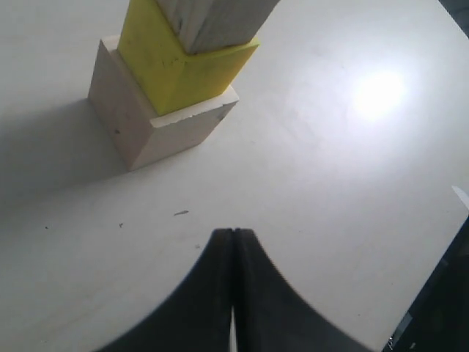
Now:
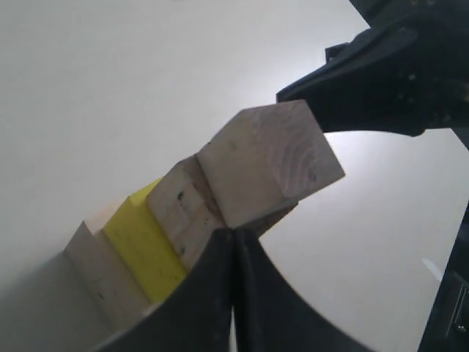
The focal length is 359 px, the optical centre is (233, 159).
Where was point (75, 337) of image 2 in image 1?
[93, 166]
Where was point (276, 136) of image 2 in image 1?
out of view
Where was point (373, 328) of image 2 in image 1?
[389, 232]
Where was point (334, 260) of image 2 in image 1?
[352, 166]
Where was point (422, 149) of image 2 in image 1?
[462, 89]
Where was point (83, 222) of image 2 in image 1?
[101, 41]
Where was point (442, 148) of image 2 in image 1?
out of view
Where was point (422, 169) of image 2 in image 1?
[460, 107]
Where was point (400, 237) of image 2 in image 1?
[428, 162]
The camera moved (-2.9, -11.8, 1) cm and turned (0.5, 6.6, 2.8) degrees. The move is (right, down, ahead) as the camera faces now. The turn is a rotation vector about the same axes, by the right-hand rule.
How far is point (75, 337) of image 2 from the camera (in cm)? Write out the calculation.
Same point in image 1: (93, 166)
Lens distortion: small
With the camera's turn undone = (93, 166) rotated by (-0.5, -6.6, -2.8) degrees = (43, 178)
Disparity in y = 178 − 337 = -159 px
Pixels from centre = 178 − 159 = 19 px
Depth = (focal length × move down − pixels from centre × move ahead) / disparity = (359 × (-11.8) − 19 × 1) / (-159) = (-4236.2 − 19) / (-159) = -4255.2 / (-159) = 26.8 cm
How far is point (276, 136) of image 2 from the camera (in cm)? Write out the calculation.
Same point in image 1: out of view, so can't triangulate
Estimated depth ≈ 14.0 cm
